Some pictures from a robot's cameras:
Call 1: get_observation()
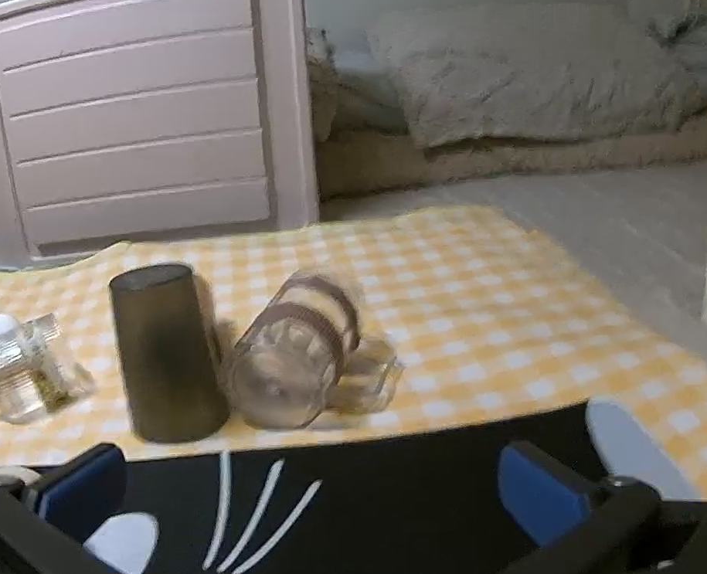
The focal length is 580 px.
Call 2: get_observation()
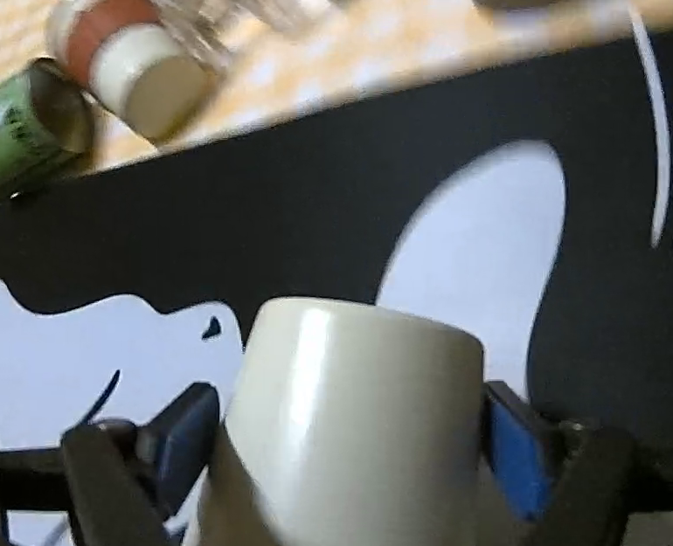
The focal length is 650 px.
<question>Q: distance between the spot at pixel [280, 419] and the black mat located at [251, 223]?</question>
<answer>192 millimeters</answer>
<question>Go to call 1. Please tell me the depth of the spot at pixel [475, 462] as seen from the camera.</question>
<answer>335 millimeters</answer>
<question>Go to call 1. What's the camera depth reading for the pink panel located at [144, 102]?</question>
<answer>743 millimeters</answer>
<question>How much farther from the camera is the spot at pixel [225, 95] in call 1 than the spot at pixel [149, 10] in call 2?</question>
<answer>382 millimeters</answer>
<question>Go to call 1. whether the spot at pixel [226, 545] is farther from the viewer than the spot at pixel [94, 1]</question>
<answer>no</answer>
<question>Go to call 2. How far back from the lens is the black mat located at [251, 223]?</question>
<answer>293 millimeters</answer>
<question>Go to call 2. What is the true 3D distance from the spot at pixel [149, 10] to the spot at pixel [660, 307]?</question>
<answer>338 millimeters</answer>
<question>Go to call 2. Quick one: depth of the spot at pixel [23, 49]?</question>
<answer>561 millimeters</answer>
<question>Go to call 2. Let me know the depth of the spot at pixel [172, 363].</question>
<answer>279 millimeters</answer>
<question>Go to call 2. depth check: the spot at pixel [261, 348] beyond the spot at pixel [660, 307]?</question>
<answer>no</answer>
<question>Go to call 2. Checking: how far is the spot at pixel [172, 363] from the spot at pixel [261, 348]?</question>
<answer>170 millimeters</answer>
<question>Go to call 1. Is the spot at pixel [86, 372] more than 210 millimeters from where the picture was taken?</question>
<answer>yes</answer>
